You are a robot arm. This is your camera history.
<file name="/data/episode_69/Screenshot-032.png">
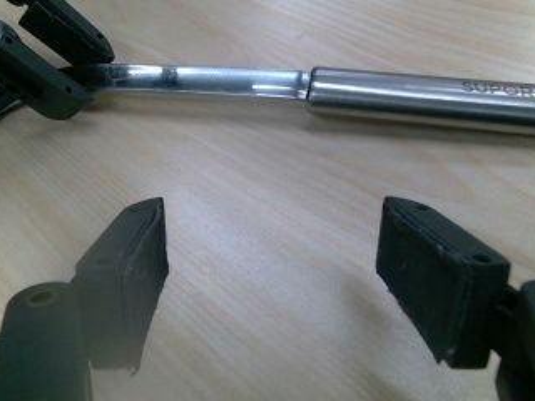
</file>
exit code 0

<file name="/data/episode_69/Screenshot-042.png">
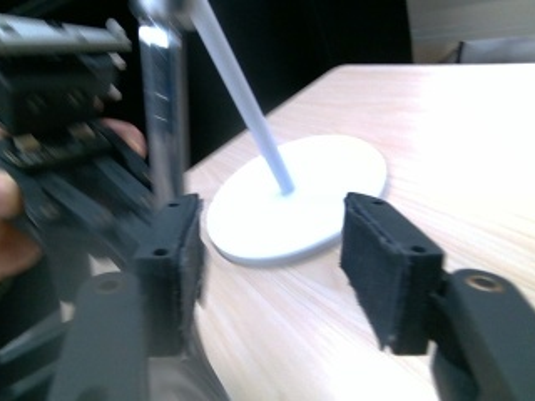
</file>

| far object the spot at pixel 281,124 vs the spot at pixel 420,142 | the spot at pixel 281,124 |
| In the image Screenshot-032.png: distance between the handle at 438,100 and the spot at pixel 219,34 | 11.5 centimetres |
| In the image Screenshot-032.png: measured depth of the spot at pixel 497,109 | 14.5 centimetres |
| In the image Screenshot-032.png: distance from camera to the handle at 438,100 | 14.7 centimetres |
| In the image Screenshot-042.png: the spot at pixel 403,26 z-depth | 125.5 centimetres |
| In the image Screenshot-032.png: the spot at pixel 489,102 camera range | 14.5 centimetres |
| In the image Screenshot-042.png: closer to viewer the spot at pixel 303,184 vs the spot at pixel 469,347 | the spot at pixel 469,347 |
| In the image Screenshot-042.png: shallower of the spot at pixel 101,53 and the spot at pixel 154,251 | the spot at pixel 154,251 |
